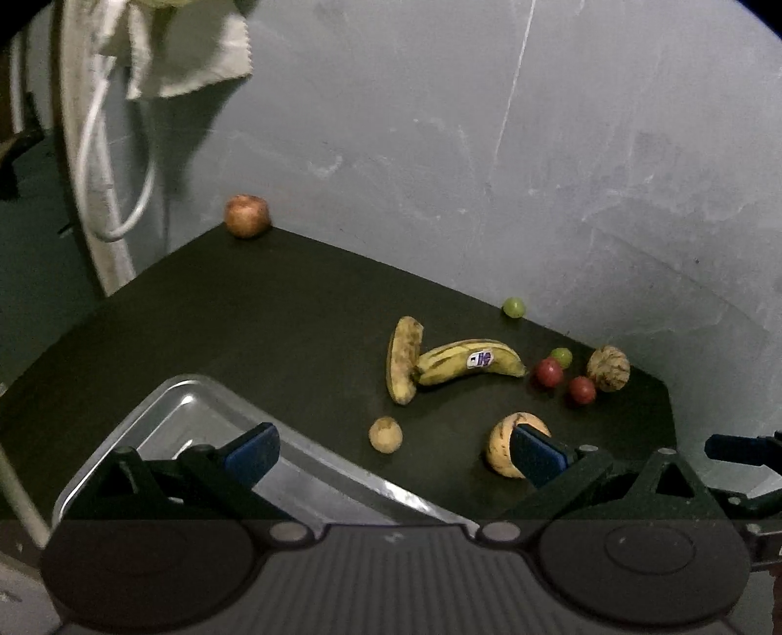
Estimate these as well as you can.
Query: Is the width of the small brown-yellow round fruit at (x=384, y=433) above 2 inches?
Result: no
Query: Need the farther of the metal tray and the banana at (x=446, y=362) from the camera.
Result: banana
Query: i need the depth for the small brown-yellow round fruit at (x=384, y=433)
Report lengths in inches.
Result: 10.6
